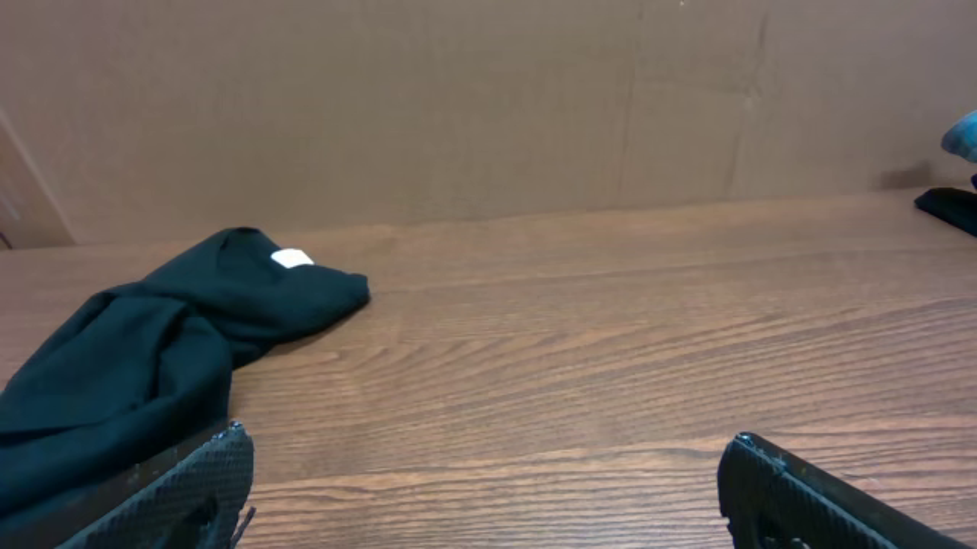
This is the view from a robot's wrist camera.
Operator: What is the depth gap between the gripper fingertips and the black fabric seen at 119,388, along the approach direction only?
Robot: Approx. 7.6 inches.
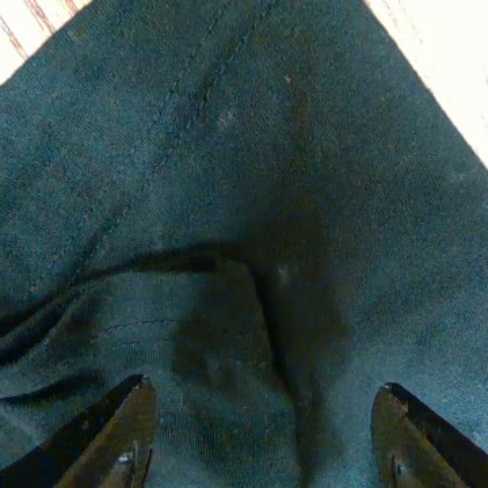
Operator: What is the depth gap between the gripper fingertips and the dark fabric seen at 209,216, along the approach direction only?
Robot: Approx. 1.3 inches.
